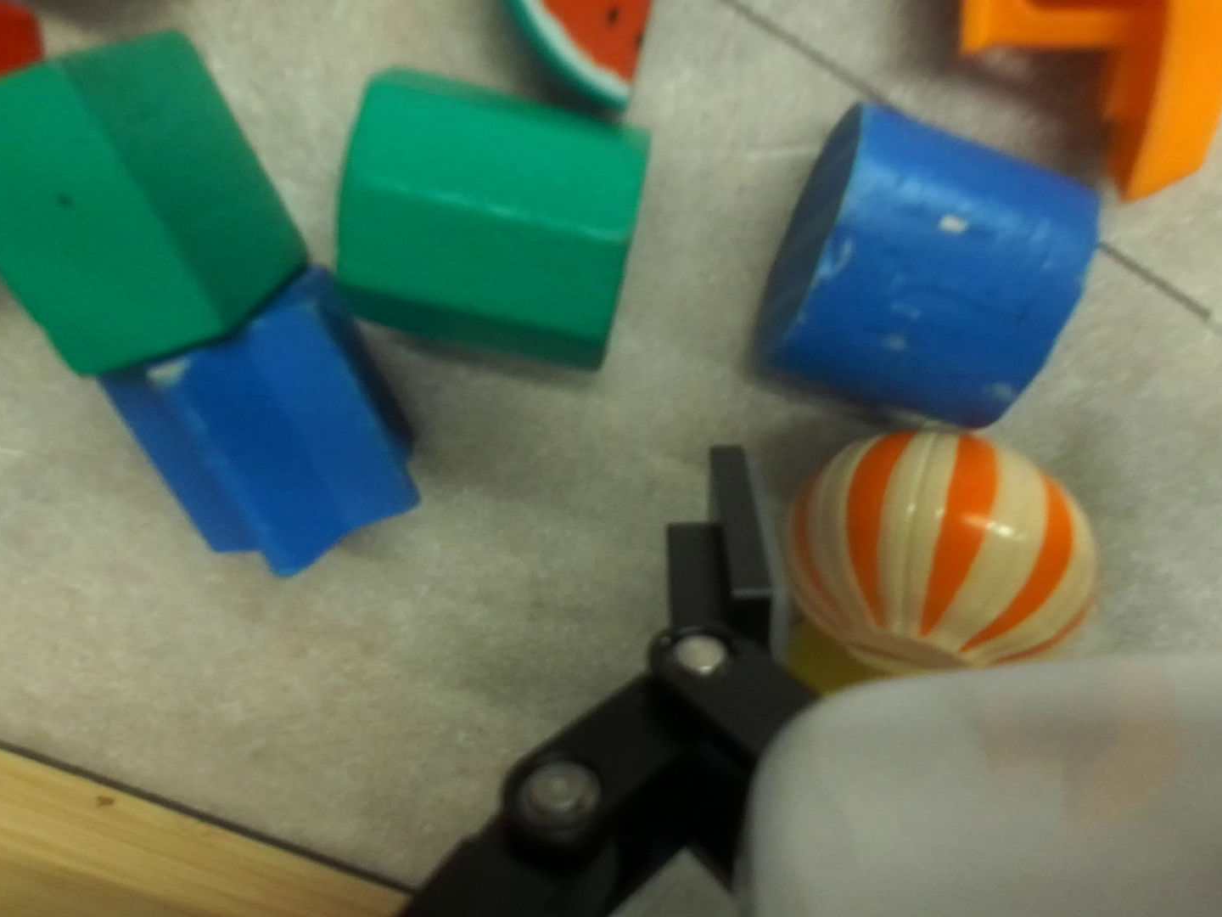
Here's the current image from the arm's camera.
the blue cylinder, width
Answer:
Looks like 4.6cm.
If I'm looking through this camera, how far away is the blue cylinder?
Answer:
Around 13.4cm.
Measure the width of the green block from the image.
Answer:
Somewhere near 4.0cm.
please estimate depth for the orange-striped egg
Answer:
Its depth is about 14.4cm.
